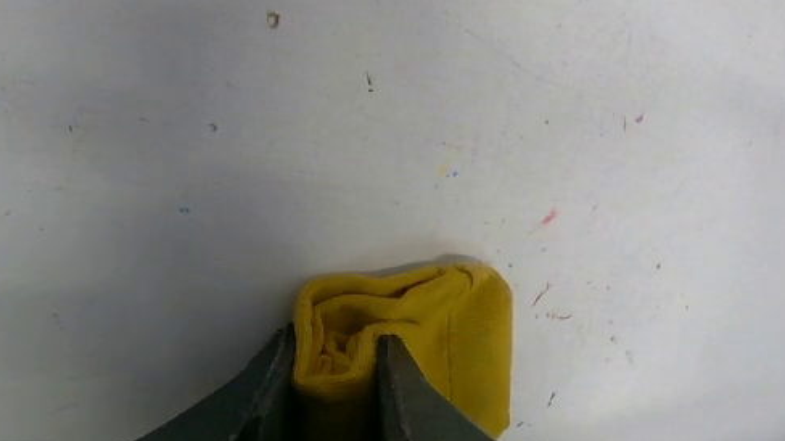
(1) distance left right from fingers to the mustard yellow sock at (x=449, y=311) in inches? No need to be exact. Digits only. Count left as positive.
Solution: -1
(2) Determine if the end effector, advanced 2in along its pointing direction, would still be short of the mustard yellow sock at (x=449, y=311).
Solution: no
